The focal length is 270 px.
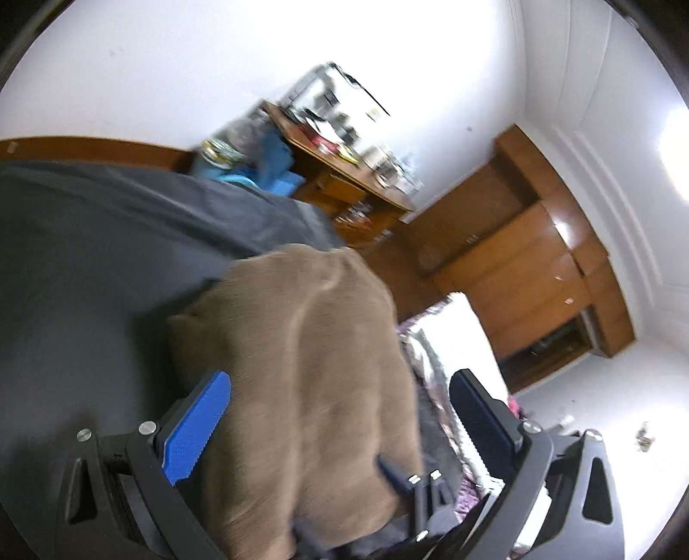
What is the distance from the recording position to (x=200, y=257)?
0.877 ft

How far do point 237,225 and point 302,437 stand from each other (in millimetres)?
283

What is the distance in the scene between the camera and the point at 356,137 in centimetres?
196.6

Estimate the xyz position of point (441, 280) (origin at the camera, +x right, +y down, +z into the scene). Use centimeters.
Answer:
(142.2, -10.7, 358.1)

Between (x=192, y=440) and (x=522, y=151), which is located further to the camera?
(x=522, y=151)

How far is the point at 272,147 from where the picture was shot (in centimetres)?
140.1

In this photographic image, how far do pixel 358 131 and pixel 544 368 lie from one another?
4.315m

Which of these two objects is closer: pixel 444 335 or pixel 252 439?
pixel 252 439

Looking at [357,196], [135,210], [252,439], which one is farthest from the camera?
[357,196]

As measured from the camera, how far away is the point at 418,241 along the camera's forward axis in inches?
168.03

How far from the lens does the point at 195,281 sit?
25.0 cm

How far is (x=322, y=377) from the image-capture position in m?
0.205

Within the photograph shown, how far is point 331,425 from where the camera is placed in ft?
0.613

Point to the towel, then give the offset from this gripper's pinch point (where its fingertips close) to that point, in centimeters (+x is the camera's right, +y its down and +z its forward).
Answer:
(309, 366), offset (-2.6, 2.9, 7.4)

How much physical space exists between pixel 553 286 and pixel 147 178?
3.855 metres

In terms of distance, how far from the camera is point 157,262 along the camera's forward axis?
0.222 meters

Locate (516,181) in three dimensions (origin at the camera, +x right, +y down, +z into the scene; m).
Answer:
(2.750, -1.684, 3.201)

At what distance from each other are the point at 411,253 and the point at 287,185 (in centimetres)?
298.2
